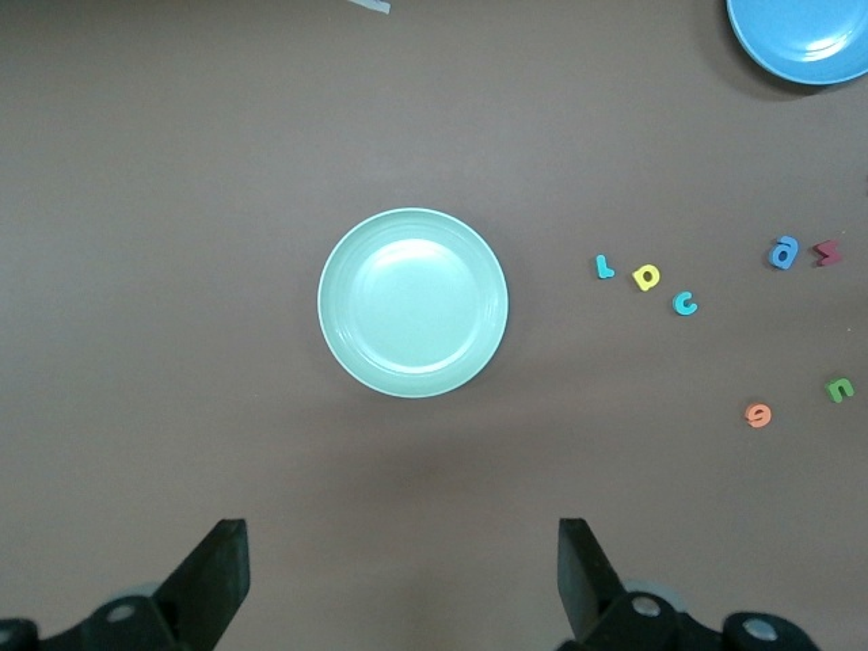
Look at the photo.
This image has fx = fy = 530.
end effector advance needed to reach the green plate at (414,301): 16 in
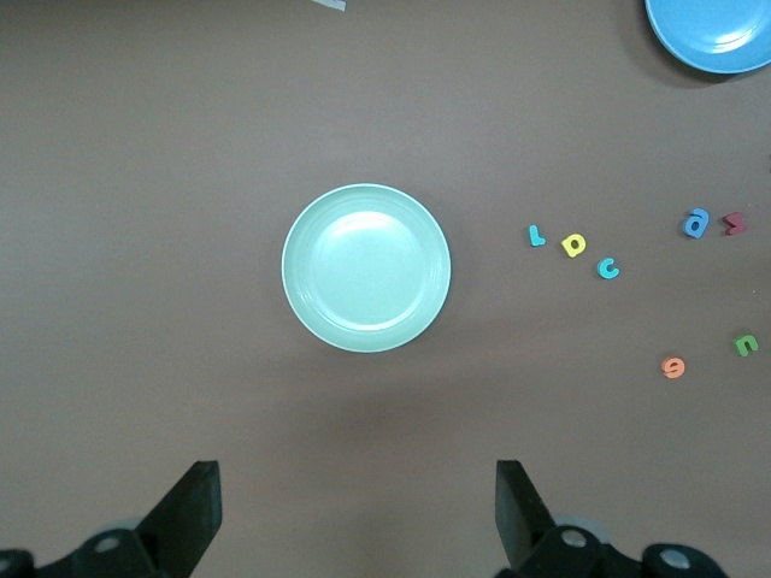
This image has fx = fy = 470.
end effector advance needed to reach the green plate at (365,261): 16 in
